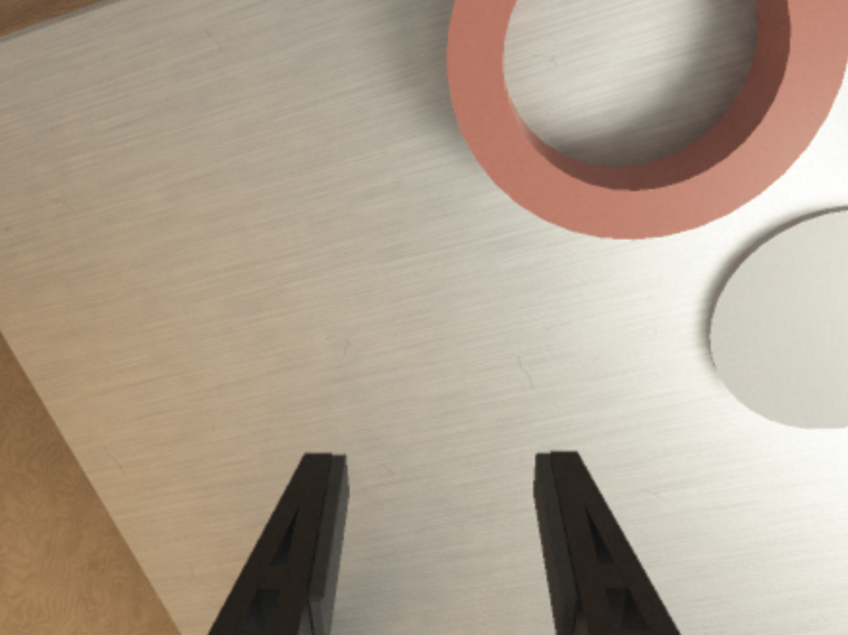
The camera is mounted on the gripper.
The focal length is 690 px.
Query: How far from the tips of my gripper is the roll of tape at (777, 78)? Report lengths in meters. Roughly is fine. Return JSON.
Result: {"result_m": 0.15}
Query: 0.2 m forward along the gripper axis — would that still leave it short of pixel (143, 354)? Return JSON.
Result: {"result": false}
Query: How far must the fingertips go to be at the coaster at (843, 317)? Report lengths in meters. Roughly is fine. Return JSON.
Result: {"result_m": 0.18}
